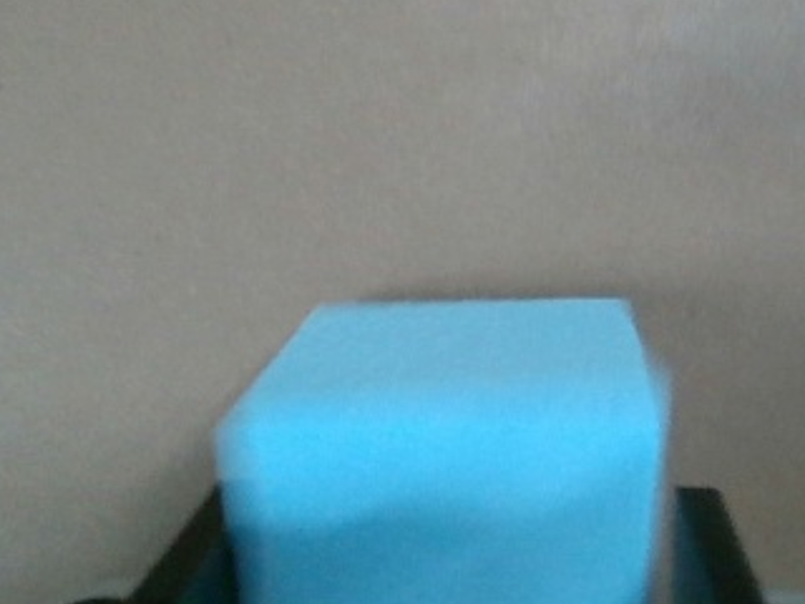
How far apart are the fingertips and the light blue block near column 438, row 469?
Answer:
34 millimetres
